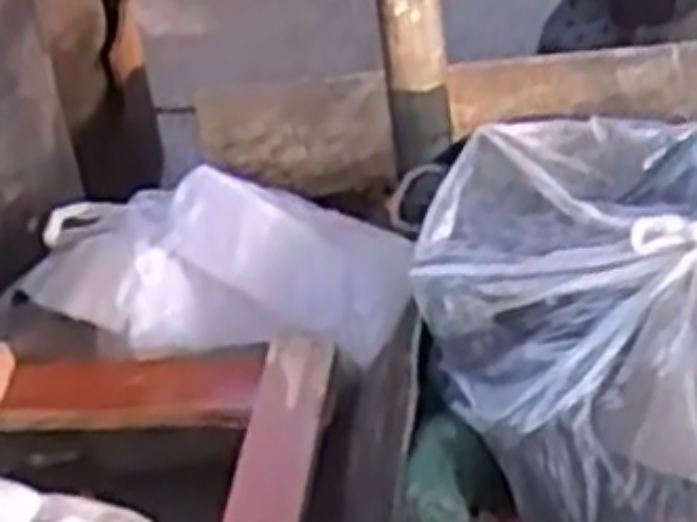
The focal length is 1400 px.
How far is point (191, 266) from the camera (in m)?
0.758
